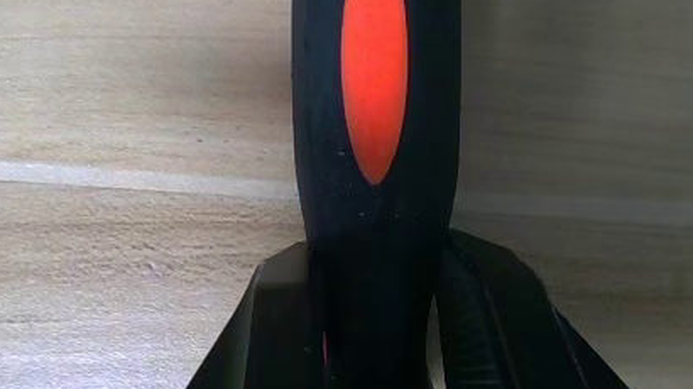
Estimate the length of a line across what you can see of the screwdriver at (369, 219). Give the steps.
True size ≈ 2.0 cm
Edges: (305, 219), (448, 219)
Apparent size = 448 - 305 = 143 px
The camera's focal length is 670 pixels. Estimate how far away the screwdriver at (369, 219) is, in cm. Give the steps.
Distance = focal length · true size / apparent size = 670 · 2.0 / 143 = 9.4 cm
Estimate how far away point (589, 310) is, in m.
0.118
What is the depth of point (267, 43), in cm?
11.3
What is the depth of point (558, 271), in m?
0.117
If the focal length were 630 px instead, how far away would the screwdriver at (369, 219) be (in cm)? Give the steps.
Distance = focal length · true size / apparent size = 630 · 2.0 / 143 = 8.8 cm
